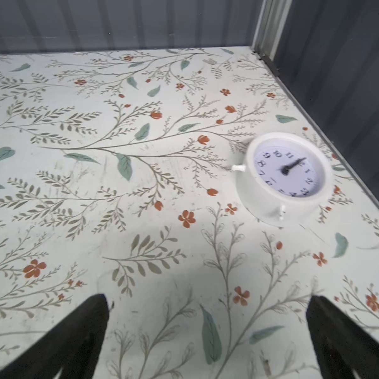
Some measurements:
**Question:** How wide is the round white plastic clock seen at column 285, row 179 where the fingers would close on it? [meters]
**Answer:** Best guess: 0.084 m.

